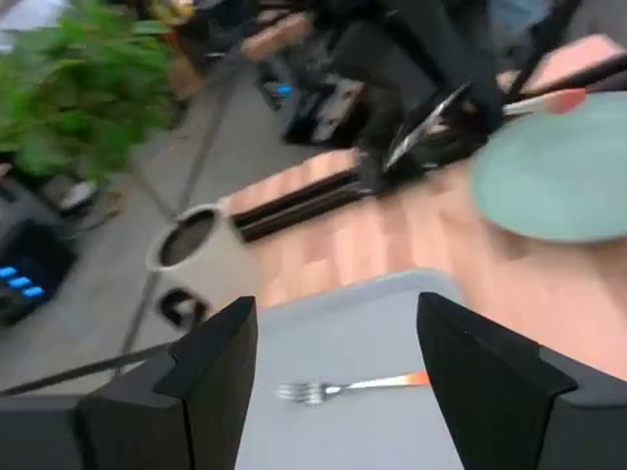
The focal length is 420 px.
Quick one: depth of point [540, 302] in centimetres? 45 cm.
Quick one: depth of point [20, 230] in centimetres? 334 cm.
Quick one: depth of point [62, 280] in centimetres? 352 cm.
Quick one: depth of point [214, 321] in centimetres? 9 cm.
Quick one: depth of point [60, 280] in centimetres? 351 cm.
